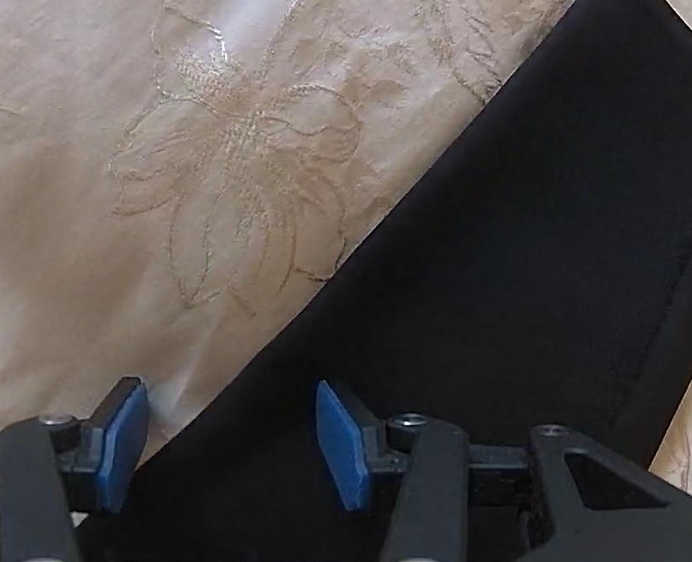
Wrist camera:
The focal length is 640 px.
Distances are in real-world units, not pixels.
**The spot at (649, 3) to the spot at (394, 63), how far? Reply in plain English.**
About 8.9 cm.

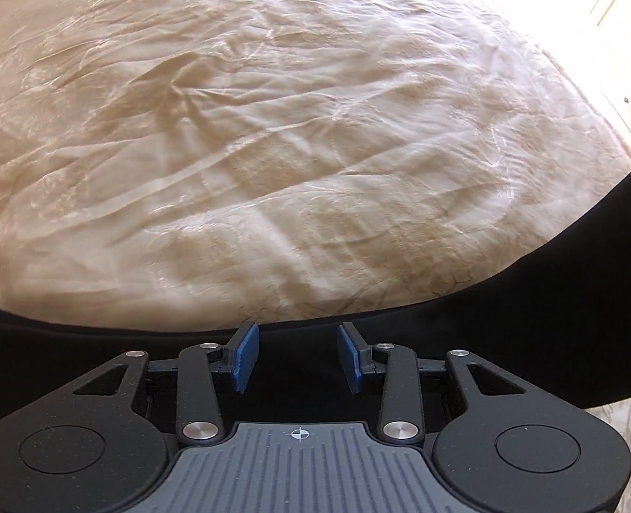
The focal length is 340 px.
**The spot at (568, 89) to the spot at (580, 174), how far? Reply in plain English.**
About 25.1 cm.

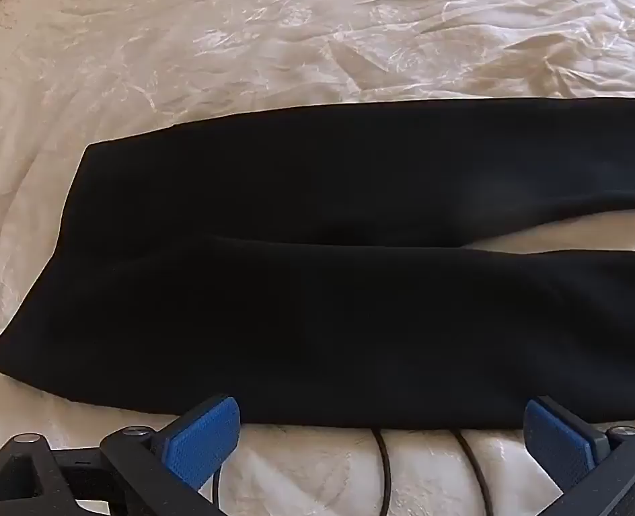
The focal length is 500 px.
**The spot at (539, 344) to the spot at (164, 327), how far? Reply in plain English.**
About 27.8 cm.

